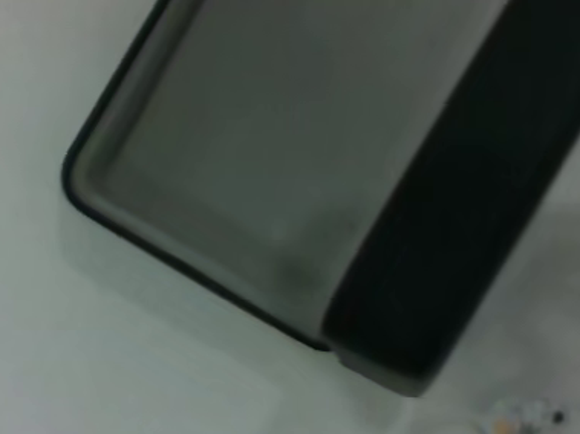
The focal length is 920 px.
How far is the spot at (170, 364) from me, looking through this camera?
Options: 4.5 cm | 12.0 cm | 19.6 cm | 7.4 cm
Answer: 19.6 cm
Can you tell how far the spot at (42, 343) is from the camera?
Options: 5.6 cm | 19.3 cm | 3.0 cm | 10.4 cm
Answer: 19.3 cm
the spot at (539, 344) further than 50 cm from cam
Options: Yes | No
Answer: No
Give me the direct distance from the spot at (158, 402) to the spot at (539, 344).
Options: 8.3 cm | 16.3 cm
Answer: 8.3 cm
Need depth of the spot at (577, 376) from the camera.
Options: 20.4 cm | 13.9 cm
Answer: 20.4 cm
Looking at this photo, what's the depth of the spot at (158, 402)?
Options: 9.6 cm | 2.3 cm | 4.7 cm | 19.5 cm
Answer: 19.5 cm
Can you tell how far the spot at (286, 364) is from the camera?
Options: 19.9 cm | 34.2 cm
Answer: 19.9 cm
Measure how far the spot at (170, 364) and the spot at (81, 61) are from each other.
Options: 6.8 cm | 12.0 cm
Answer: 6.8 cm
